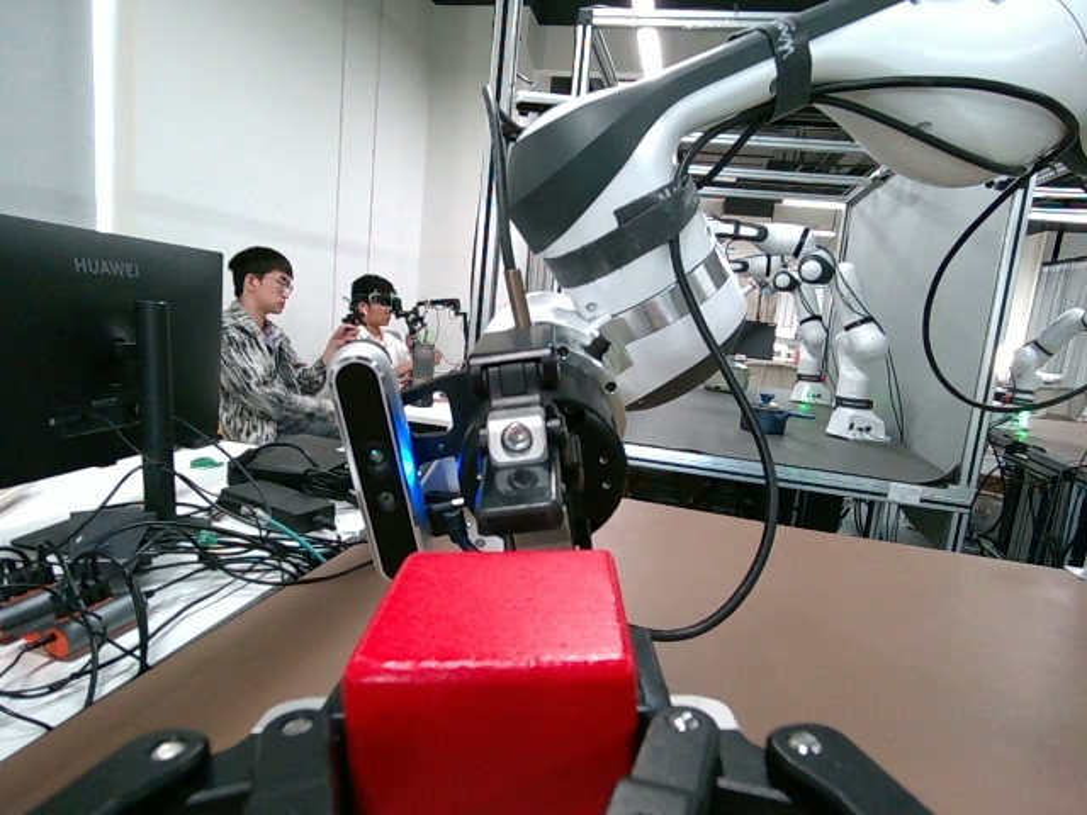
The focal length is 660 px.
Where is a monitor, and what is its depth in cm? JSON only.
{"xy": [80, 289], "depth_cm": 83.8}
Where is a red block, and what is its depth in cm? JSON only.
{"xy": [493, 674], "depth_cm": 10.7}
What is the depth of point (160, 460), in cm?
91.5
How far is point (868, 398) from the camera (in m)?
2.389
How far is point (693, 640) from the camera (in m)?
0.791
